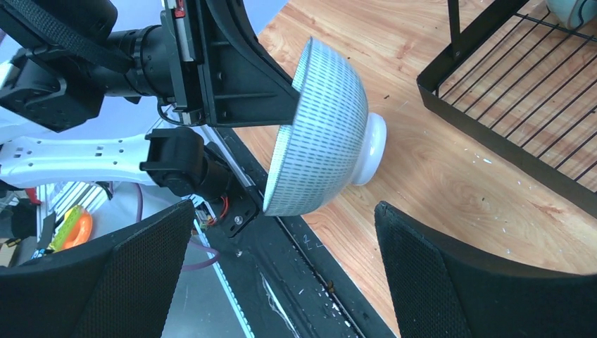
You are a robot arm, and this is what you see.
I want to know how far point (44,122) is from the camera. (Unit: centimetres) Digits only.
28.3
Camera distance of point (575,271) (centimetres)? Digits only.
27.4
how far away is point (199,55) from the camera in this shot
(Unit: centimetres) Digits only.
21.7
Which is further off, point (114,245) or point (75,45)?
point (75,45)
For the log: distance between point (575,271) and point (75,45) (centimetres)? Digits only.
45.5
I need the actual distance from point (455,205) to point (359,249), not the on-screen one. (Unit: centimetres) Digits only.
12.4
